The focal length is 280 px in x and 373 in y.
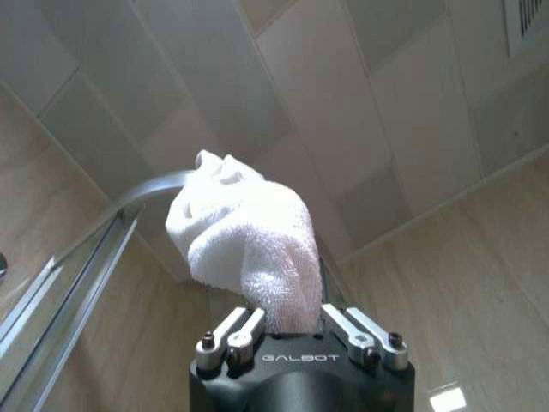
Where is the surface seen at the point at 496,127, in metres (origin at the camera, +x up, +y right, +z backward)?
(0.237, 0.856, -1.090)

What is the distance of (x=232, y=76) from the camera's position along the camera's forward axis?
40.85 inches

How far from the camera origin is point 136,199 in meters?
0.853

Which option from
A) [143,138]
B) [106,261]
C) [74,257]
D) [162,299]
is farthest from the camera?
[162,299]

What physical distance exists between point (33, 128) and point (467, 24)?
1.658m

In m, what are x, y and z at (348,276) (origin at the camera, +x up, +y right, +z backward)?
(-0.246, 0.341, -1.344)

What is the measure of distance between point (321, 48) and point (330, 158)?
33.3cm

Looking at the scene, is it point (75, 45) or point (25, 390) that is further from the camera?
point (75, 45)

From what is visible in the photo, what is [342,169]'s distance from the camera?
1195 mm

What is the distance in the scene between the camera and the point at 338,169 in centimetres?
119.5

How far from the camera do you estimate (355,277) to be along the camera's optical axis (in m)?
1.318

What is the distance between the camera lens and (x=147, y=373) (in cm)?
118.9

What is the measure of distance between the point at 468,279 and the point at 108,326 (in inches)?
54.91

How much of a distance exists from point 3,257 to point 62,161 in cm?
40.8

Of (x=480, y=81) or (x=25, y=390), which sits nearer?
(x=25, y=390)

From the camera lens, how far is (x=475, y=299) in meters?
0.955

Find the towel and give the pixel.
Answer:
(244, 250)

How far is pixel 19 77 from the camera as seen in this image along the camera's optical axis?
1.065 metres
